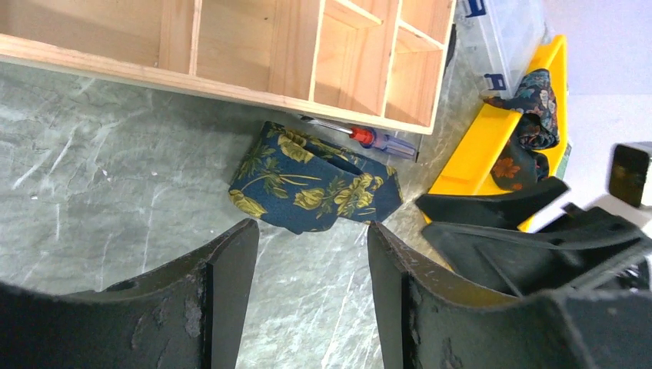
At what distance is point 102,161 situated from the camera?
0.619ft

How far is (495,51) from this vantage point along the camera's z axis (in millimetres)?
402

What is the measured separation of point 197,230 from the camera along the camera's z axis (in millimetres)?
236

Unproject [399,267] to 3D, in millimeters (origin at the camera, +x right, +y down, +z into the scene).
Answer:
(20, 22, 90)

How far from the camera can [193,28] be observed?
0.516ft

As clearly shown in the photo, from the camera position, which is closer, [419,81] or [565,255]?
[565,255]

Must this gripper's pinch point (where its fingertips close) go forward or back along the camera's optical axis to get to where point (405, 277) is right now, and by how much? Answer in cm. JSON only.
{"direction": "back", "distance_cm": 6.6}

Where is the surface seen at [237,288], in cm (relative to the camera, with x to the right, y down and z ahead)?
(-3.0, 3.5, 11.5)

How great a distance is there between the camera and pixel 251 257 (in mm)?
137

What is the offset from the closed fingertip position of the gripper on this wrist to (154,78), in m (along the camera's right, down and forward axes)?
(-0.072, -0.067, 0.001)

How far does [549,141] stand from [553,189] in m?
0.33

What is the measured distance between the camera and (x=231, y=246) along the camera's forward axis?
0.11 meters

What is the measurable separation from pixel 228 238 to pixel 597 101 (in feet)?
3.25

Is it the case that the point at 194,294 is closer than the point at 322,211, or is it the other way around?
the point at 194,294

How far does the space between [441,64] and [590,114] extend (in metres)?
0.73

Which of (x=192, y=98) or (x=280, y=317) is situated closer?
(x=192, y=98)

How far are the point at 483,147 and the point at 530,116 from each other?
0.448ft

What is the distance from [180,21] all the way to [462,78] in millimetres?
381

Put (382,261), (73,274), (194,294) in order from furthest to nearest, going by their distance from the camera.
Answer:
(73,274), (382,261), (194,294)

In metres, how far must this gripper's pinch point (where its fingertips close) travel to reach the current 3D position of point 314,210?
0.08

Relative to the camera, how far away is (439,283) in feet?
0.26

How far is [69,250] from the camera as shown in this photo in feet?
0.61

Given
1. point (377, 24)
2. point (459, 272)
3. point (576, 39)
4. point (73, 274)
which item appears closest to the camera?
point (73, 274)

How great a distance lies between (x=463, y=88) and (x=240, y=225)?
0.41 meters

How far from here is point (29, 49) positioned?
12.1 centimetres

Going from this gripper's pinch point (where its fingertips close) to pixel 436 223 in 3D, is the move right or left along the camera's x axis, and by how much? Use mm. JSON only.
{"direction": "right", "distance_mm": 84}

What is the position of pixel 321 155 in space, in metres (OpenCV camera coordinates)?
(-0.003, -0.026, 0.279)
